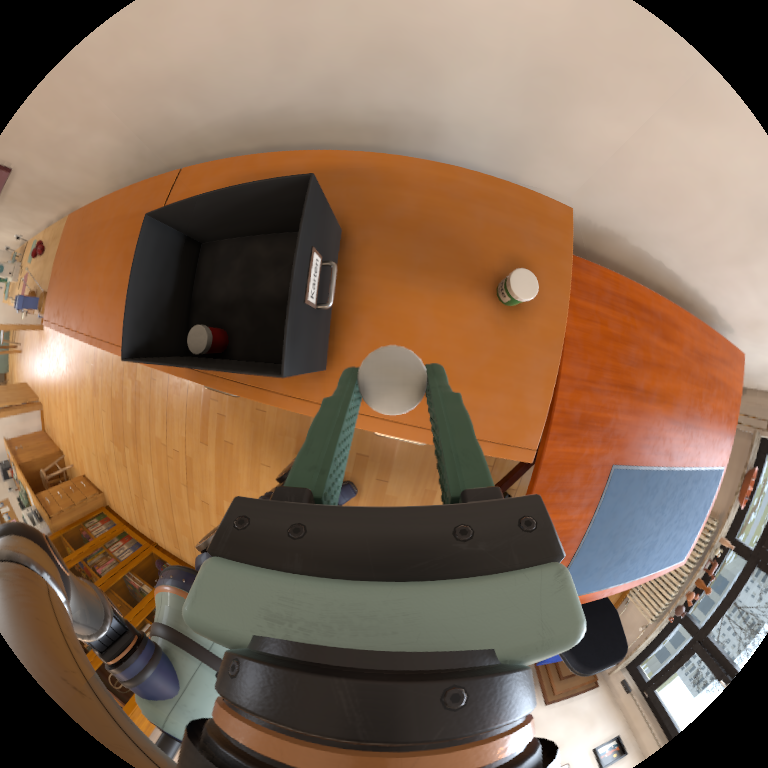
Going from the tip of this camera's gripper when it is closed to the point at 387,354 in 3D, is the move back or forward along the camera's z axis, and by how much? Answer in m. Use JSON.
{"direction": "back", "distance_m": 0.021}

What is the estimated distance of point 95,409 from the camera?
147.2cm

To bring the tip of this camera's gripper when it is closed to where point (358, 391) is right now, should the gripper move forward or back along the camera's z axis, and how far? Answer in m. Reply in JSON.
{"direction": "back", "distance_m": 0.019}

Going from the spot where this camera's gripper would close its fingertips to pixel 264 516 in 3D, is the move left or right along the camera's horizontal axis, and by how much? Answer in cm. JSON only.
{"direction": "left", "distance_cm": 3.5}

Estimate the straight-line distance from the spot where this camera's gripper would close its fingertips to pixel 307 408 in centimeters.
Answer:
21.4

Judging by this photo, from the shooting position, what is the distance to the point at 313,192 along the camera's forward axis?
0.672 ft

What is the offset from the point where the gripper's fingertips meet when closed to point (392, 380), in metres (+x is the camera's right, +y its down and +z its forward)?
(-0.001, 0.002, -0.020)

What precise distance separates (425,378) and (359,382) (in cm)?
3.6

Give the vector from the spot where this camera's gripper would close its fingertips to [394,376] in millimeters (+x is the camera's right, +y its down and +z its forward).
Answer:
(0, 0, -20)

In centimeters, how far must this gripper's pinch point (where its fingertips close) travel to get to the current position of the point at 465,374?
19.2

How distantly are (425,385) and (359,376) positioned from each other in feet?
0.118

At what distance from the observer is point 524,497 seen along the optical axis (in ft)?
0.189

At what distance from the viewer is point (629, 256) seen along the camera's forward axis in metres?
0.543

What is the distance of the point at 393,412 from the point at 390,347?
3.5 cm

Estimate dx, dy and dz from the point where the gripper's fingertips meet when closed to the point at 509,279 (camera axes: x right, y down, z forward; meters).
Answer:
(0.135, -0.113, 0.104)

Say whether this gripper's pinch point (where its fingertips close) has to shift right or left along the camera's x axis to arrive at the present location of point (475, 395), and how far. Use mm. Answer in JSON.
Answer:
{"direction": "right", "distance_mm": 110}

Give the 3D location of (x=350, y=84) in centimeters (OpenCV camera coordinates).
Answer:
(-6.1, -54.6, 28.5)

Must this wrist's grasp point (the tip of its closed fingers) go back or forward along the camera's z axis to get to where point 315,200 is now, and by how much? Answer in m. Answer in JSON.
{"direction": "forward", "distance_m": 0.046}

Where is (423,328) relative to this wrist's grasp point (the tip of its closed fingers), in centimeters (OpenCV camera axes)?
(4.3, -6.4, 16.4)

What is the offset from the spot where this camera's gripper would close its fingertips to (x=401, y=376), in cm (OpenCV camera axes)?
(0.3, 0.0, -2.1)
